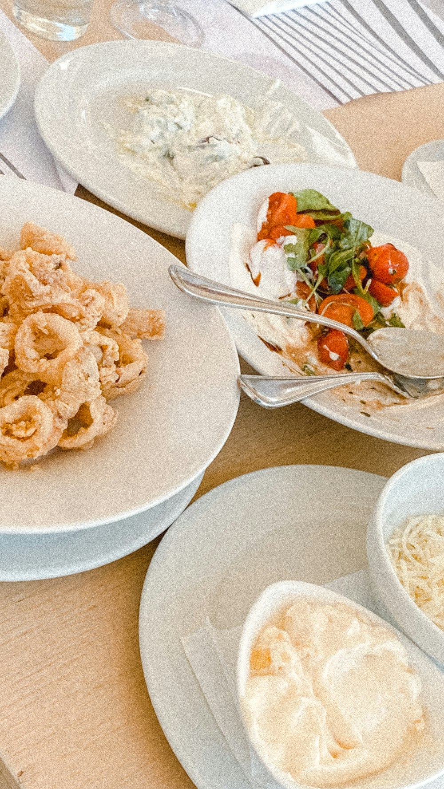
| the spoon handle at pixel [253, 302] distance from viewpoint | 79 cm |
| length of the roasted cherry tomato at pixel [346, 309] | 4 cm |
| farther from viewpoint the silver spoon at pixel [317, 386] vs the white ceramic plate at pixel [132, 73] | The white ceramic plate |
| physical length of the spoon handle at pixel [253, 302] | 15 cm |
